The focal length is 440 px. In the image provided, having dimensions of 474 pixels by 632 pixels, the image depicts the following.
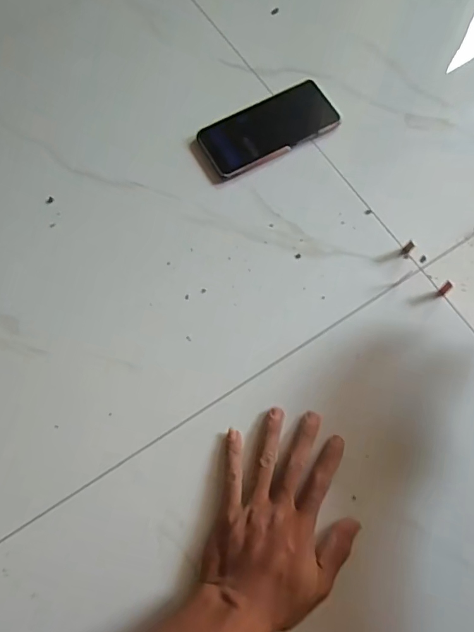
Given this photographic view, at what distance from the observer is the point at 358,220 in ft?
1.687

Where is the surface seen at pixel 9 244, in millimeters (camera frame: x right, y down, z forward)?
(-262, -82, 509)

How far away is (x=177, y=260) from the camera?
1.666ft

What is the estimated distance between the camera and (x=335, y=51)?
1.968 feet

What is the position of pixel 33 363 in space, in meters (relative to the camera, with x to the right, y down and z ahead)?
(-0.219, 0.051, 0.476)

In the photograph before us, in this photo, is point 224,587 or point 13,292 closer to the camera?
point 224,587

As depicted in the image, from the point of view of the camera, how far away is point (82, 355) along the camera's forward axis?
18.65 inches

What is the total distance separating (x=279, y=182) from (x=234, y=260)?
0.112m

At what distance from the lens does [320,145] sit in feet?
1.792

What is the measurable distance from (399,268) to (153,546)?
0.384 m

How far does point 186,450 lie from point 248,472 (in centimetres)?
6.6

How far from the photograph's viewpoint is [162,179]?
0.536 m

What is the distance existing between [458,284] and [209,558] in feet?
1.246

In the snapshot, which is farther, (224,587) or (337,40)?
(337,40)

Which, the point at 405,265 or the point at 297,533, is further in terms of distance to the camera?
the point at 405,265

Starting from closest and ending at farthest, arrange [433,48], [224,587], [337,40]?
[224,587] → [337,40] → [433,48]

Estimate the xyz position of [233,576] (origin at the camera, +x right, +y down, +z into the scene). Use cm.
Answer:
(-0.3, 22.4, 37.8)

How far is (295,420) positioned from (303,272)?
6.43 inches

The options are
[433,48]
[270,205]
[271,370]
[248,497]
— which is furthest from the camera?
[433,48]

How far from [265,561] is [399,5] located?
5.967 feet

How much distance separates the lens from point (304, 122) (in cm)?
54.3

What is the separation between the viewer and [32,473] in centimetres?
44.9

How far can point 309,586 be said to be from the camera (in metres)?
0.380
